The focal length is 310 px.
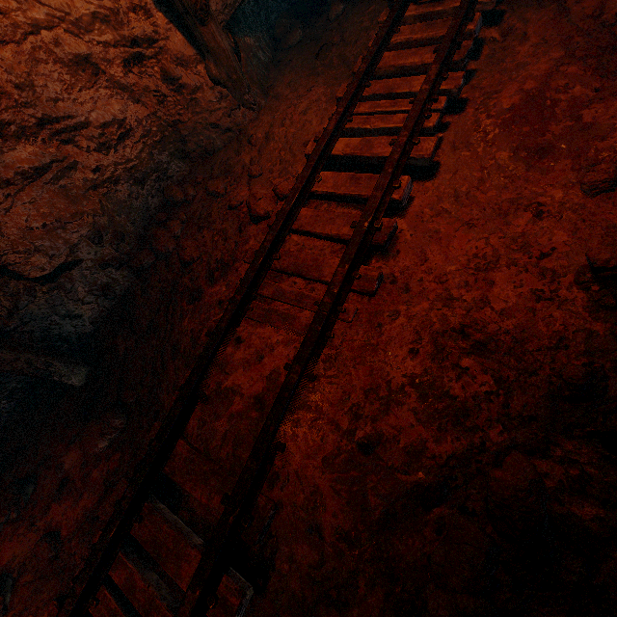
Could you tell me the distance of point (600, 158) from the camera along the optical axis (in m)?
2.05

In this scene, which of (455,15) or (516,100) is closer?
(516,100)

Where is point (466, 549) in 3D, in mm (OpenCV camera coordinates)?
(706, 1081, 1381)

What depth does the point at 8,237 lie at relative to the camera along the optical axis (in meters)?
2.71

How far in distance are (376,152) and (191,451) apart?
8.83 ft

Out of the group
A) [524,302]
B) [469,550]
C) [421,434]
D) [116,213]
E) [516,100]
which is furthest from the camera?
[116,213]

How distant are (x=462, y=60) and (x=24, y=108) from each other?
384 cm

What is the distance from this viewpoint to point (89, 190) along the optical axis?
327 cm

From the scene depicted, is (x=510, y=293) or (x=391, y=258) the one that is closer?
(x=510, y=293)

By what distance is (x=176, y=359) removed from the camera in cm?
255

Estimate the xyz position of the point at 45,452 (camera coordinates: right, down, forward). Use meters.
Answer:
(-2.40, 1.32, 2.82)

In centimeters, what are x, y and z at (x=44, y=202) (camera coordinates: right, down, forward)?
(-250, -100, 293)

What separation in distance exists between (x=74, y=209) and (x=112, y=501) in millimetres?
2706

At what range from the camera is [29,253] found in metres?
2.84

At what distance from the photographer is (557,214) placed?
2.03 meters

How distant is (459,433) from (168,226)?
335 cm

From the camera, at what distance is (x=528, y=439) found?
1605 mm

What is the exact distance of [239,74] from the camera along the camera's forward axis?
3516mm

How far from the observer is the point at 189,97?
3516 millimetres

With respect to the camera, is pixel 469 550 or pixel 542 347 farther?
pixel 542 347

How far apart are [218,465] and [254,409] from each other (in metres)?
0.41

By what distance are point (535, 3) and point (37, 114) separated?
4869 mm

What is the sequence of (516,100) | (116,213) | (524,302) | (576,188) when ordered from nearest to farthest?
(524,302) → (576,188) → (516,100) → (116,213)
